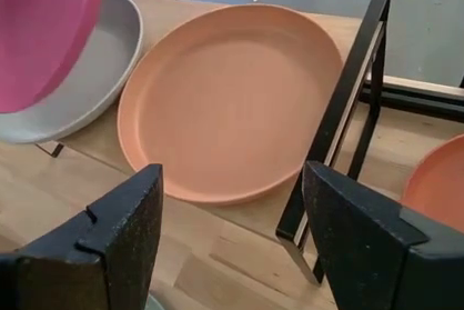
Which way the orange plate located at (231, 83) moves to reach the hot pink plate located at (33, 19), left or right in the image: left.
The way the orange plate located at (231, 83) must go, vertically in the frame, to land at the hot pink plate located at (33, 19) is up.
